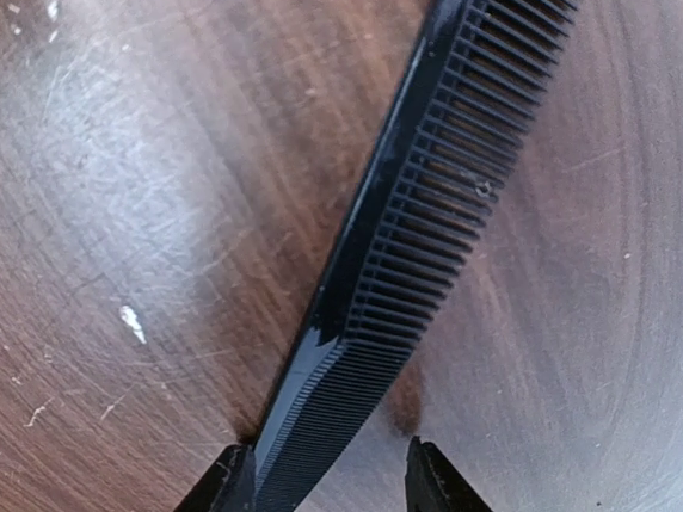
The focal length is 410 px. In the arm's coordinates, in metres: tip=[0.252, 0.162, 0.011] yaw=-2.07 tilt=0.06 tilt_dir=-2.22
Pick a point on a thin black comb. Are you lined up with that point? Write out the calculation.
Thin black comb: pixel (499, 17)
Going straight down, the gripper lands at: (329, 451)
Offset right in the image ≈ 0.029 m
Offset up in the image ≈ 0.099 m
Image right, in the arm's axes = (cos(yaw), sin(yaw)) = (cos(-2.07), sin(-2.07)) = (-0.479, -0.878)
Image up, in the arm's axes = (-sin(yaw), cos(yaw)) = (0.878, -0.479)
Move = offset right · image right + offset up · image up = 0.029 · (-0.479, -0.878) + 0.099 · (0.878, -0.479) = (0.073, -0.073) m
Goal = tip + move = (0.252, 0.162) + (0.073, -0.073) = (0.325, 0.089) m
Length of the move = √(0.073² + (-0.073)²) = 0.103 m
Lined up (within 0.02 m)? 0.103 ≥ 0.02, so no
